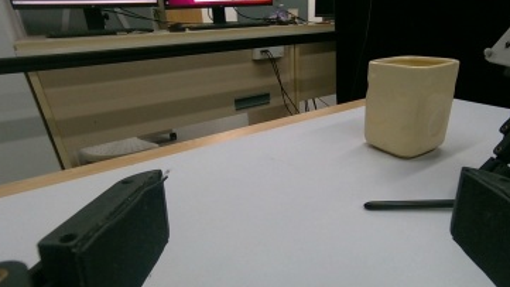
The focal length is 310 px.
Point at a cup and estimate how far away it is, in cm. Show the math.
Location: (410, 81)
Endpoints: (365, 103), (450, 109)
Size in the image = sqrt((450 - 365)^2 + (109 - 103)^2) = 85 px
True size ≈ 9.8 cm
Distance from the camera = focal length * true size / size in the image = 310 * 9.8 / 85 = 35.7 cm
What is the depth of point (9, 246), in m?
0.25
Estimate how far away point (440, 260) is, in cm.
21.8
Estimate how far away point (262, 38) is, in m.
1.21
